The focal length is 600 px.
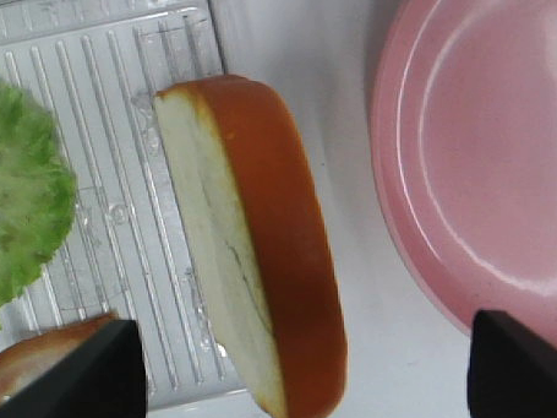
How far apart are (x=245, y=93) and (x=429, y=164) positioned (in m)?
0.14

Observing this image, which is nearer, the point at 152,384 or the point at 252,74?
the point at 252,74

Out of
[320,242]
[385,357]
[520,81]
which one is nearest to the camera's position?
[320,242]

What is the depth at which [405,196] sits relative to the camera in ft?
0.83

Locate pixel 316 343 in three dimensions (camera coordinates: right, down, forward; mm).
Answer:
(9, 32, 145)

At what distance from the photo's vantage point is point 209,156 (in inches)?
6.11

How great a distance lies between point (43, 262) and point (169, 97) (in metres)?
0.11

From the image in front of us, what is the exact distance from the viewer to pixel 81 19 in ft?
0.85

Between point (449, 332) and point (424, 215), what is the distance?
60mm

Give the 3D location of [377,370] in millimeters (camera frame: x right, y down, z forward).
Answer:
(46, 76, 283)

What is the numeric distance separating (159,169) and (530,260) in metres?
0.17

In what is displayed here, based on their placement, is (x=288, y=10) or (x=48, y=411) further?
(x=288, y=10)

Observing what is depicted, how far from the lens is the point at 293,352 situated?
0.14m

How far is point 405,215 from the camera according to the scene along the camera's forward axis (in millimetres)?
255

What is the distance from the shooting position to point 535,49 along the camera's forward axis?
254mm

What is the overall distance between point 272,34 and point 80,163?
0.10 meters

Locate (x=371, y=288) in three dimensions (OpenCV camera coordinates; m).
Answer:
(0.043, 0.037, 0.277)

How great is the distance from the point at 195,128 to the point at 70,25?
0.13 metres

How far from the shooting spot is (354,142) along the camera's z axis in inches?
10.50

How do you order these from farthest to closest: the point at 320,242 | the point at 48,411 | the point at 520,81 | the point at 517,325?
1. the point at 520,81
2. the point at 320,242
3. the point at 517,325
4. the point at 48,411

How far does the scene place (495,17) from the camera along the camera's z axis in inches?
9.87

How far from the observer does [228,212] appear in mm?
152

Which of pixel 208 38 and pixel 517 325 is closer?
pixel 517 325
